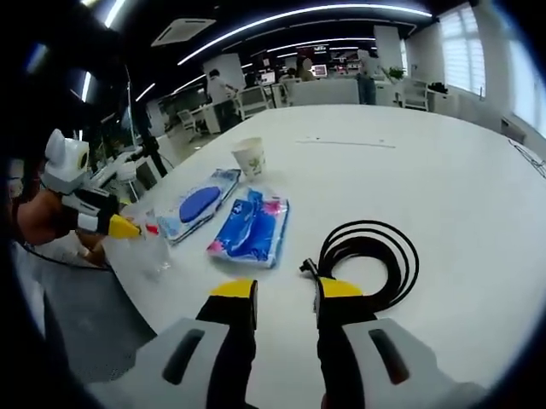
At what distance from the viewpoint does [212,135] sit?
12.753 feet

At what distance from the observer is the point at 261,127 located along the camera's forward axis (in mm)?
756

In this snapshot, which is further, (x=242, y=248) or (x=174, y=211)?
(x=174, y=211)

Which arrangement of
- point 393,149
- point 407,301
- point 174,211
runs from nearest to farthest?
1. point 407,301
2. point 174,211
3. point 393,149

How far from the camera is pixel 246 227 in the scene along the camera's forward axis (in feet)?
0.82

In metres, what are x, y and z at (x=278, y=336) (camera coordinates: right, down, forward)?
(-0.003, 0.143, 0.149)

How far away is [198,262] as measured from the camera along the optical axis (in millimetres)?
247

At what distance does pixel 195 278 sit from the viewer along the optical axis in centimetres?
22.4

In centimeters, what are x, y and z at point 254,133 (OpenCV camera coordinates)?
(-11.0, -27.3, 69.9)

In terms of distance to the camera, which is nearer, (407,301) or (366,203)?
(407,301)

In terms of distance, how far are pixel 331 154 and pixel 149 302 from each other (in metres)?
0.49

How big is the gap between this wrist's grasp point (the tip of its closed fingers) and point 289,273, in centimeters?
8.9

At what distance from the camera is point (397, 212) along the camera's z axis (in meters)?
0.24

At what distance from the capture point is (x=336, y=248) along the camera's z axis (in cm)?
20.9

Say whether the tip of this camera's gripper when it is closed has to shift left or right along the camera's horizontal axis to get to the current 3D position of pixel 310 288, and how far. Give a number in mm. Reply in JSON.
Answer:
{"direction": "right", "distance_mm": 23}

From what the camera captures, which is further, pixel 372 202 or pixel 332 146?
pixel 332 146

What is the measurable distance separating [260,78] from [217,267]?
12.684 ft

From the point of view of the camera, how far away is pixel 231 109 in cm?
328.9

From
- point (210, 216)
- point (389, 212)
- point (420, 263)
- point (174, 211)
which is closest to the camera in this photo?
point (420, 263)

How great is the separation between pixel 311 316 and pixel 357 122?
65.8cm

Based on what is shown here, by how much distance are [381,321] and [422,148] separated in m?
0.52

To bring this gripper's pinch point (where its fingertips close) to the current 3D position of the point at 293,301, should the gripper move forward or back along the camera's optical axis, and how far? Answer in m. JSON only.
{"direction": "forward", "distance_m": 0.052}

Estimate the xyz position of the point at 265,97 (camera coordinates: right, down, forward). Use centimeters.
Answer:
(-26.3, -171.4, 266.9)

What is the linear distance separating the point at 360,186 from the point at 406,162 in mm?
163

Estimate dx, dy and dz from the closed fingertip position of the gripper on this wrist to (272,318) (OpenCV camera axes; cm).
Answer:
(-2.1, 7.5, 3.9)

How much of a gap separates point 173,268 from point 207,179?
0.24 metres

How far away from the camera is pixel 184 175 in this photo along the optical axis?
52.1 centimetres
